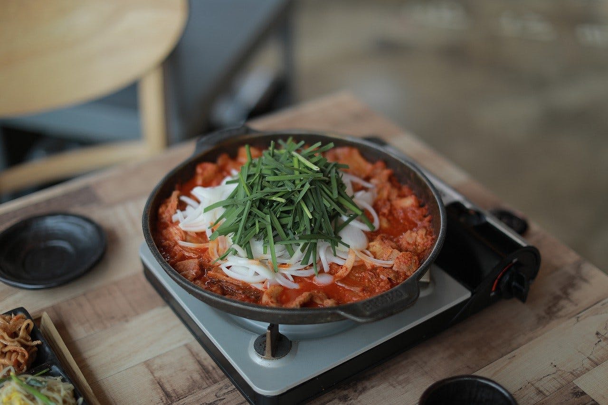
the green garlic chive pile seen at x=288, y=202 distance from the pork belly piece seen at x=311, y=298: 102 mm
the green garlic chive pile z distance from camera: 850 mm
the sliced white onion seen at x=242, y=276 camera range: 829 mm
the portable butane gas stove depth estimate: 828 mm
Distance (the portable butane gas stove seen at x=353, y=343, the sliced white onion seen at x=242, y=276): 124 mm
